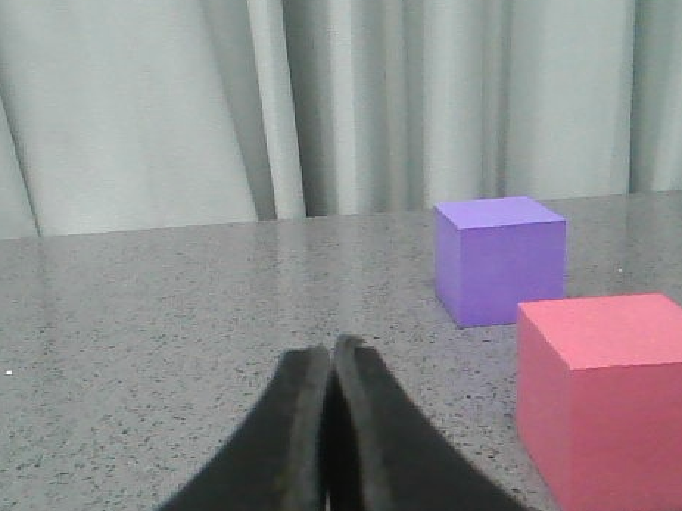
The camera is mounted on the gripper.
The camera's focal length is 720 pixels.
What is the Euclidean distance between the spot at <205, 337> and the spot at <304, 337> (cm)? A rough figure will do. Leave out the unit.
6

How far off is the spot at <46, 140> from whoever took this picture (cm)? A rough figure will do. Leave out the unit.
64

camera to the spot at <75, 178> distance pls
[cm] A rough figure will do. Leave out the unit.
65

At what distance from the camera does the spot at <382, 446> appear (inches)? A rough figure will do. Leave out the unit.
3

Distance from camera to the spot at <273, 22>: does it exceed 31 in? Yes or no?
No

